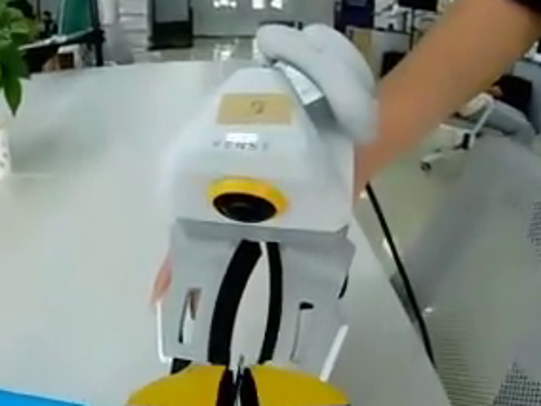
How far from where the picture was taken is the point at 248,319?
31.8 centimetres

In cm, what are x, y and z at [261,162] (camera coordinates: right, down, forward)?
(-0.3, -1.3, 12.8)

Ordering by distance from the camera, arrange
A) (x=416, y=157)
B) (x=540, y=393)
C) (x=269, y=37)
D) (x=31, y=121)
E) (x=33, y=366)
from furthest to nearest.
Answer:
1. (x=416, y=157)
2. (x=31, y=121)
3. (x=33, y=366)
4. (x=540, y=393)
5. (x=269, y=37)

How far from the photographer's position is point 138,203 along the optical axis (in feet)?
1.593

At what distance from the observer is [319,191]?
14.1 cm

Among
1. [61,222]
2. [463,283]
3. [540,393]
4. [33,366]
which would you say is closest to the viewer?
[540,393]

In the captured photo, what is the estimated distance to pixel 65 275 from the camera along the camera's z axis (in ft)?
1.143

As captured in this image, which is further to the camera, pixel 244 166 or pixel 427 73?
pixel 427 73

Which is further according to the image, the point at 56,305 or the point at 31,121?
the point at 31,121

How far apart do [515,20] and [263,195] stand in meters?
0.251

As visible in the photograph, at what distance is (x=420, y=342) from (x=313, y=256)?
0.592 ft

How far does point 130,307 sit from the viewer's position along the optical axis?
32.0 centimetres

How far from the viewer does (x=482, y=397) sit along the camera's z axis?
0.245 meters

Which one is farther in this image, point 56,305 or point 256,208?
point 56,305

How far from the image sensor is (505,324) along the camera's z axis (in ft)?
0.840

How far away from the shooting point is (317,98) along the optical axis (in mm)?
143

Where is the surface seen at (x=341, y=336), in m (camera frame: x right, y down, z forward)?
(0.032, 0.058, 0.167)

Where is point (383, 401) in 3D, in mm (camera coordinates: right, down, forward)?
(81, 137, 247)

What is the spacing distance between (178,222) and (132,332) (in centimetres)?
15.9

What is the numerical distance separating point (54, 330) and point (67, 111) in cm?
76.1

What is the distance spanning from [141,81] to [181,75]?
149 millimetres

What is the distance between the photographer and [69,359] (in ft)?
0.852

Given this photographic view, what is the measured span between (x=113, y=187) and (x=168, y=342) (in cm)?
39.8
